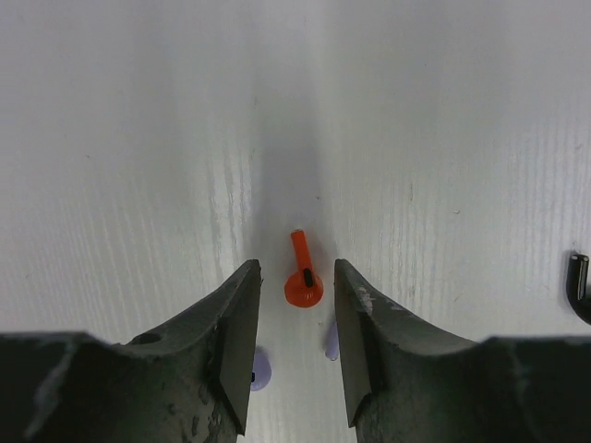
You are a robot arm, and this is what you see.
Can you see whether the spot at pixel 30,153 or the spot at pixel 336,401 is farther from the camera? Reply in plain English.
the spot at pixel 336,401
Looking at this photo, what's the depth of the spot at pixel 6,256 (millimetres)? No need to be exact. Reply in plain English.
Looks like 155 millimeters.
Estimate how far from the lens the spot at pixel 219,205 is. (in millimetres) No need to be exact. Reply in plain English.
About 150 millimeters from the camera.
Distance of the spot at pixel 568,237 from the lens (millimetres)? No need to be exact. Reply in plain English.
152 millimeters, roughly.
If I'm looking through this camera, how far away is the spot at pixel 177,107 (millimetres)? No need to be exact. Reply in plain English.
About 142 millimeters.
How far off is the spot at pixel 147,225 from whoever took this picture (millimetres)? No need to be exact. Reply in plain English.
Approximately 152 millimeters.
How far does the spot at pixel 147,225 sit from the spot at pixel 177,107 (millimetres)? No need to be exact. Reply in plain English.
Estimated: 51 millimeters.
